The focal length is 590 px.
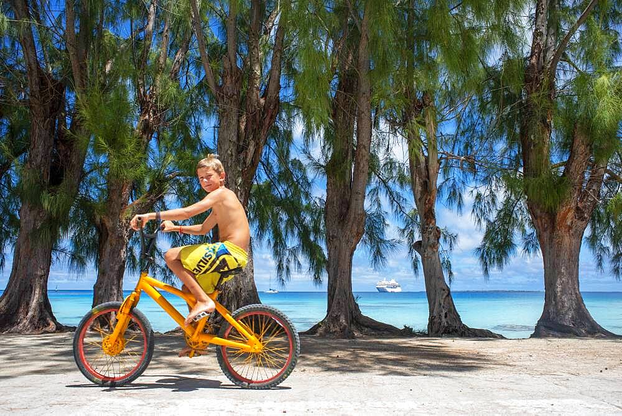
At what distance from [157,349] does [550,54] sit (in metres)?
6.43

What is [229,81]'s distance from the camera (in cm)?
677

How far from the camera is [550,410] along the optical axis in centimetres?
251

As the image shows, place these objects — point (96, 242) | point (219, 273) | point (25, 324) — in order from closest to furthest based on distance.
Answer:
point (219, 273)
point (25, 324)
point (96, 242)

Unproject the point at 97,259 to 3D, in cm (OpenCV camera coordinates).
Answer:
(-318, 77, 877)

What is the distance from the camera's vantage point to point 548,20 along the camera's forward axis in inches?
323

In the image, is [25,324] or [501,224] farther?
[501,224]

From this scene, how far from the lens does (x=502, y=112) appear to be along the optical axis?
319 inches

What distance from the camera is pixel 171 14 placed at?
304 inches

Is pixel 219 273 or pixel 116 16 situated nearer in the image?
pixel 219 273

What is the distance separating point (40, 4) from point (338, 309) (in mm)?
5643

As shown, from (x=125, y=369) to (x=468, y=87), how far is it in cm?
470

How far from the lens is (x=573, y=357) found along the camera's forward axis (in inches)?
195

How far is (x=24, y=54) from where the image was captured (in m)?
7.70

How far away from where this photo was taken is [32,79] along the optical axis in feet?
25.5

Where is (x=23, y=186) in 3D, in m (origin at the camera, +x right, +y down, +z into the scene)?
(-3.64, -0.28, 7.46)

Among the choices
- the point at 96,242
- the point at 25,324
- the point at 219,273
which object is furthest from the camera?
the point at 96,242

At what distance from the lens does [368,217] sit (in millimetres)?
9148

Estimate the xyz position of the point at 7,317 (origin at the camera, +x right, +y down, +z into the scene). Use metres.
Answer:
(-3.79, 1.37, 7.36)

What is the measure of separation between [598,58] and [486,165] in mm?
1886

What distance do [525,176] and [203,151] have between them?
458cm

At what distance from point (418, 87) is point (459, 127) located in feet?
8.77

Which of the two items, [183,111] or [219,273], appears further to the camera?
[183,111]
